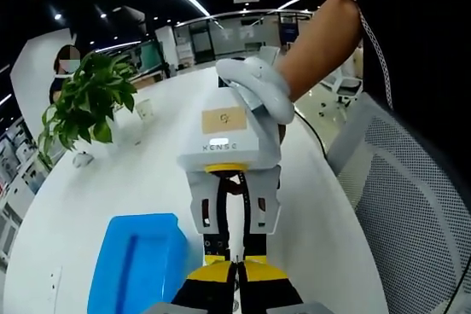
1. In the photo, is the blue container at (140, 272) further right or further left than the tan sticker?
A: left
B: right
A: left
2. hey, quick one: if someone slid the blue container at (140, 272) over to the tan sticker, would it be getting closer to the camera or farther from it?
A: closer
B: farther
A: closer
